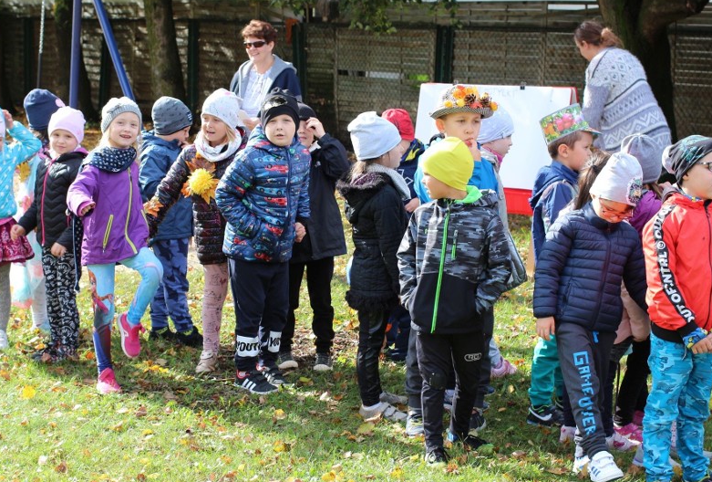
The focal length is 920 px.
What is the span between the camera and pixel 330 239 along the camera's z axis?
20.6 ft

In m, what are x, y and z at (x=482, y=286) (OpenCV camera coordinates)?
(0.65, 0.23, 4.69)

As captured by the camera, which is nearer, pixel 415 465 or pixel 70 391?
pixel 415 465

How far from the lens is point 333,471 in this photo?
4835 mm

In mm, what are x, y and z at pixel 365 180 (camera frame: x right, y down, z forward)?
(53, -353, 5344)

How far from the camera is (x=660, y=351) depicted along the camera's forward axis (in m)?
4.48

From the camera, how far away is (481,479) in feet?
15.4

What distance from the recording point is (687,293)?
14.4 feet

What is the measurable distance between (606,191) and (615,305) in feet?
1.95

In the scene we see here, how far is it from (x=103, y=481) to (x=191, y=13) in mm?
16272

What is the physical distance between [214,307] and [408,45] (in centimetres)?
1142

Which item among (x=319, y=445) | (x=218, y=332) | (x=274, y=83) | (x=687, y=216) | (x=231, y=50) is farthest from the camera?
(x=231, y=50)

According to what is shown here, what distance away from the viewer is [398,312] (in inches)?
258

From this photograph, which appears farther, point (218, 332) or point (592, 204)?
point (218, 332)

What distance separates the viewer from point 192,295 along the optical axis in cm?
853

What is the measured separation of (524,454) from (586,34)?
12.0 ft

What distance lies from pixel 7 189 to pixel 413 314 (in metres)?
3.56

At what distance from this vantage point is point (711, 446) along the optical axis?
524cm

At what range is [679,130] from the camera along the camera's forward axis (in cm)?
1419

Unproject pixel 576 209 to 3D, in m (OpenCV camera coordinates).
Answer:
(1.15, -0.16, 4.79)

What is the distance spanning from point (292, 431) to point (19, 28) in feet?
65.7

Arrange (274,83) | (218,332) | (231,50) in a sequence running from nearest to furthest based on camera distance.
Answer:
(218,332) → (274,83) → (231,50)

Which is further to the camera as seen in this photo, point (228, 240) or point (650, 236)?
point (228, 240)
